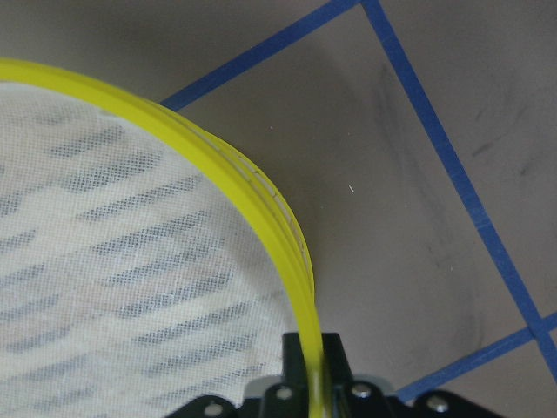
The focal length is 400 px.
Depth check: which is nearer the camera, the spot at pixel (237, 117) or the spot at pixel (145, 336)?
The spot at pixel (145, 336).
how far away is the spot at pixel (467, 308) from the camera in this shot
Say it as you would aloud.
Twenty-six centimetres.
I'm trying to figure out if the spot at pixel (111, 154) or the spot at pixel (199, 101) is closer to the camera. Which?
The spot at pixel (111, 154).
